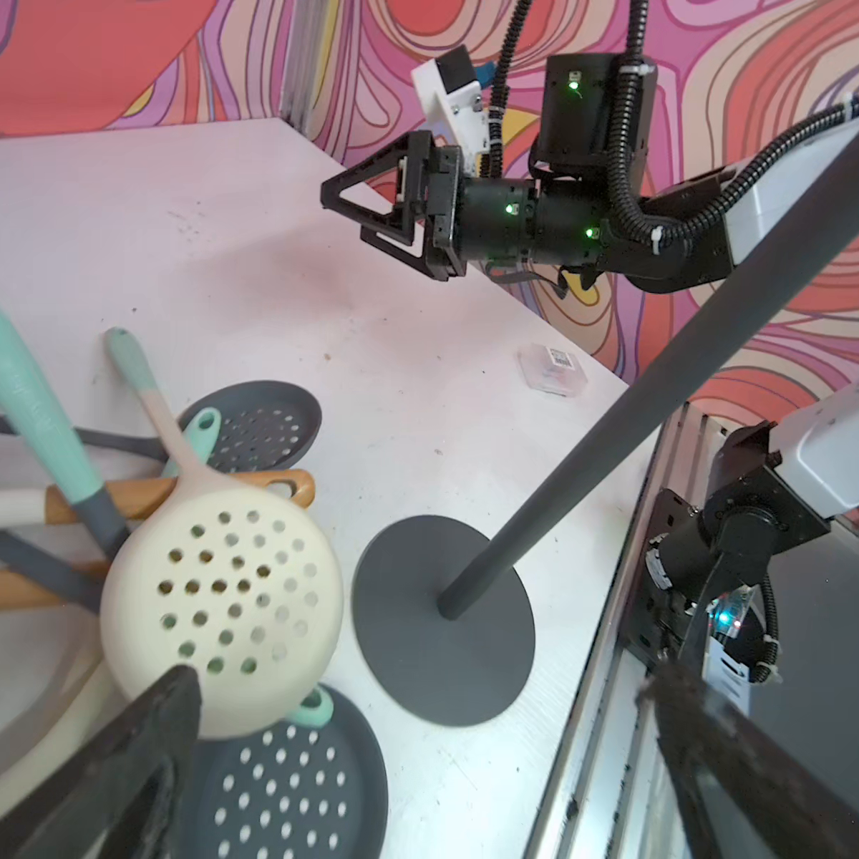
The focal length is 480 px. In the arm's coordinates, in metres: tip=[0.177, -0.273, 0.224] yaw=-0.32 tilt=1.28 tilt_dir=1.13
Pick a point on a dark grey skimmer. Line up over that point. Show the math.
Dark grey skimmer: at (285, 789)
Spot straight below the gripper: (263, 841)
Error right in the picture ≈ 0.006 m
Error up in the picture ≈ 0.020 m
Picture right, in the arm's axes = (cos(yaw), sin(yaw)) = (cos(-0.32), sin(-0.32)) = (0.949, -0.315)
Picture up, in the arm's axes = (-sin(yaw), cos(yaw)) = (0.315, 0.949)
Move = error right · picture right + error up · picture up = 0.006 · (0.949, -0.315) + 0.020 · (0.315, 0.949) = (0.012, 0.017) m
New position = tip + move = (0.177, -0.273) + (0.012, 0.017) = (0.189, -0.256) m
Distance to move = √(0.012² + 0.017²) = 0.021 m
Already lined up (within 0.02 m)? 0.021 ≥ 0.02, so no
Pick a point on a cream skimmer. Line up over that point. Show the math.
Cream skimmer: at (226, 587)
Spot straight below the gripper: (263, 841)
Error right in the picture ≈ -0.047 m
Error up in the picture ≈ 0.069 m
Picture right, in the arm's axes = (cos(yaw), sin(yaw)) = (cos(-0.32), sin(-0.32)) = (0.949, -0.315)
Picture up, in the arm's axes = (-sin(yaw), cos(yaw)) = (0.315, 0.949)
Move = error right · picture right + error up · picture up = -0.047 · (0.949, -0.315) + 0.069 · (0.315, 0.949) = (-0.023, 0.080) m
New position = tip + move = (0.177, -0.273) + (-0.023, 0.080) = (0.154, -0.193) m
Distance to move = √((-0.023)² + 0.080²) = 0.083 m
Already lined up (within 0.02 m)? 0.083 ≥ 0.02, so no
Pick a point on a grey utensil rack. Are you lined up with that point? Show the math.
Grey utensil rack: at (628, 416)
Spot straight below the gripper: (263, 841)
Error right in the picture ≈ 0.088 m
Error up in the picture ≈ 0.107 m
Picture right, in the arm's axes = (cos(yaw), sin(yaw)) = (cos(-0.32), sin(-0.32)) = (0.949, -0.315)
Picture up, in the arm's axes = (-sin(yaw), cos(yaw)) = (0.315, 0.949)
Move = error right · picture right + error up · picture up = 0.088 · (0.949, -0.315) + 0.107 · (0.315, 0.949) = (0.117, 0.074) m
New position = tip + move = (0.177, -0.273) + (0.117, 0.074) = (0.294, -0.199) m
Distance to move = √(0.117² + 0.074²) = 0.138 m
Lined up (within 0.02 m)? 0.138 ≥ 0.02, so no
